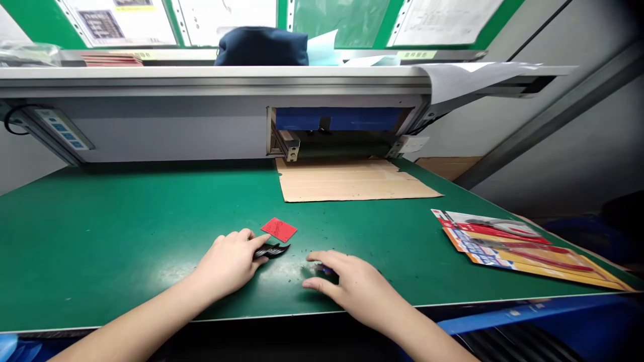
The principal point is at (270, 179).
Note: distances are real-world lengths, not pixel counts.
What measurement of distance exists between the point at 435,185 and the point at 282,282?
64.1 cm

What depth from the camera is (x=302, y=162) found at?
2.229 ft

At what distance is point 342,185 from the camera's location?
536 mm

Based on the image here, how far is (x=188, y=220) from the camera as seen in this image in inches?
16.53

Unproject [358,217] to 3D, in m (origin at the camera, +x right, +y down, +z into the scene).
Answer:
(0.236, 0.136, 0.423)

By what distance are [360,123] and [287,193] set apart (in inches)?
19.44

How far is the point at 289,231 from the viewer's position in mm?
380

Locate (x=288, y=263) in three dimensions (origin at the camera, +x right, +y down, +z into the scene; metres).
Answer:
(0.038, 0.222, 0.316)

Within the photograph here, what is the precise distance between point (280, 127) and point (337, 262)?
0.611 meters

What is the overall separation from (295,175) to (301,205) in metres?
0.185

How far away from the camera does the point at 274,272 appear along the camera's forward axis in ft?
0.991

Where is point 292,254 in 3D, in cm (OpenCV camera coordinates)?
(4.8, 20.7, 33.0)

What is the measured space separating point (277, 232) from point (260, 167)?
387 mm

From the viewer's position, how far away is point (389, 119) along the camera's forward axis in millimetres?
626

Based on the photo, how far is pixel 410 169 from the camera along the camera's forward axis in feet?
2.106

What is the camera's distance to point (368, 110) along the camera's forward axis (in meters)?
0.596

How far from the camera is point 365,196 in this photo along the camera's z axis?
1.614ft
